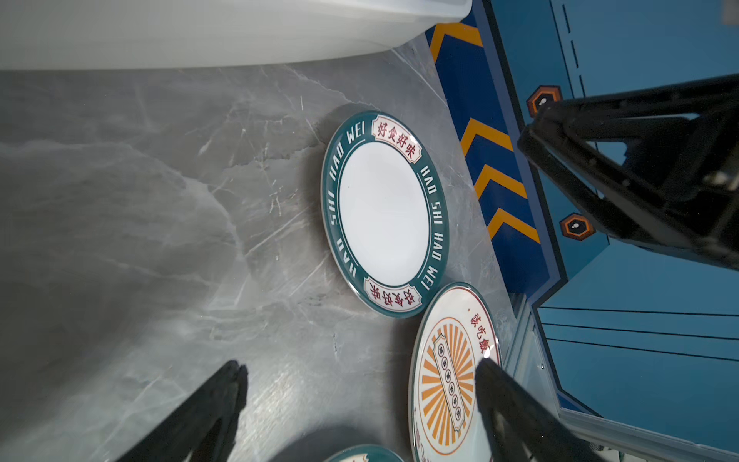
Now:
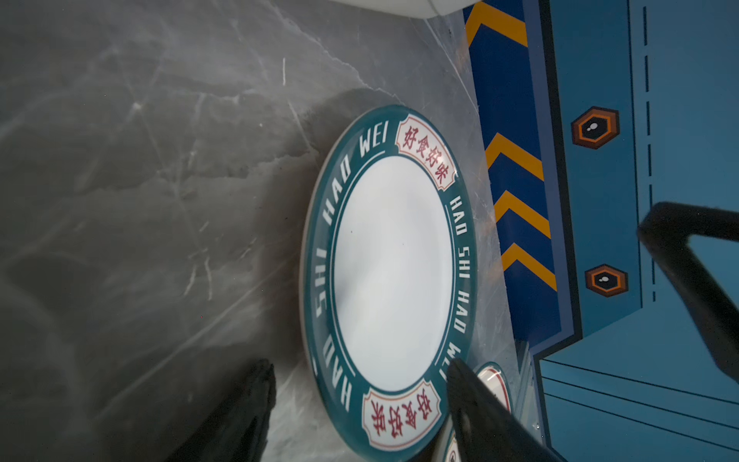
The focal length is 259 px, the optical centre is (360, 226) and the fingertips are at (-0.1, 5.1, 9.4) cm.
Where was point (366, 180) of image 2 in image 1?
[355, 157]
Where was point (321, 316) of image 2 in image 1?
[335, 226]
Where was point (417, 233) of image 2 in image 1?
[396, 191]
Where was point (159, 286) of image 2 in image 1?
[260, 207]
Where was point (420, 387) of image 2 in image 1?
[405, 288]
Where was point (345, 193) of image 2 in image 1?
[342, 164]
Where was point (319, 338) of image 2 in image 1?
[334, 236]
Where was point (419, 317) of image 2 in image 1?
[403, 246]
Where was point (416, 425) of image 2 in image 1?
[402, 305]
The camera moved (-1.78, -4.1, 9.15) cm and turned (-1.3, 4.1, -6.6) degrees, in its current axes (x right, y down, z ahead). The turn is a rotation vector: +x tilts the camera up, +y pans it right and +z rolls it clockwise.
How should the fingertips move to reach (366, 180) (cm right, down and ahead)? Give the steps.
Same point in image 1: (355, 157)
Lens distortion: small, but non-square pixels can throw off triangulation
Estimated depth ≈ 13.9 cm
Right of the camera ≈ 0.3 cm
Down from the camera ≈ -2.3 cm
Offset = (right, down, depth) − fingertips = (0.3, -2.3, 13.9) − (-0.1, 5.1, 9.4) = (0.4, -7.4, 4.5) cm
If I closed now, would that point be between the fingertips? no
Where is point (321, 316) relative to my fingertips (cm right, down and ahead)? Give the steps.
Same point in image 1: (335, 226)
Lens distortion: small
With the camera's turn undone = (335, 226) rotated by (1.3, -4.1, 6.6) degrees = (317, 216)
Shift in y = 216 − 316 = -100 px
Pixels from centre = 216 − 226 = -10 px
Depth = (focal length × move down − pixels from centre × move ahead) ÷ shift = (259 × (-4.1) − (-10) × 9.15) ÷ (-100) = (-1061.9 − (-91.5)) ÷ (-100) = -970.4 ÷ (-100) = 9.7 cm
Right of the camera ≈ -1.4 cm
Down from the camera ≈ 3.2 cm
Offset = (right, down, depth) − fingertips = (-1.4, 3.2, 9.7) − (-0.1, 5.1, 9.4) = (-1.3, -1.9, 0.3) cm
If I closed now, would that point be between the fingertips? maybe
